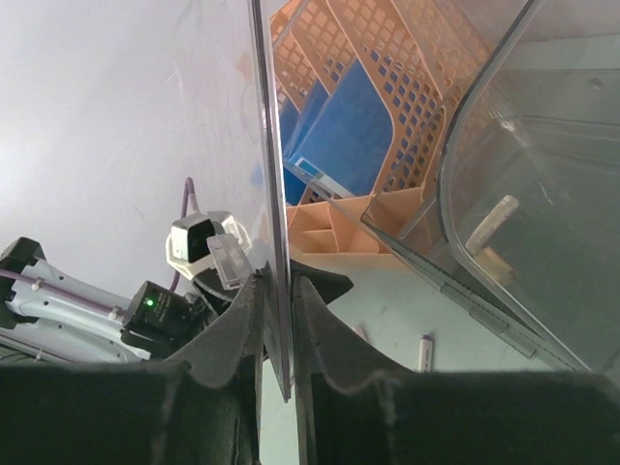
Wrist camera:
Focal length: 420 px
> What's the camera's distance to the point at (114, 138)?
87.7 centimetres
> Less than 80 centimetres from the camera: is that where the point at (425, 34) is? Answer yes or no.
yes
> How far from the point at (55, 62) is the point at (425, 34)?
71.1 centimetres
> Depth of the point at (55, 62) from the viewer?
79.0 centimetres
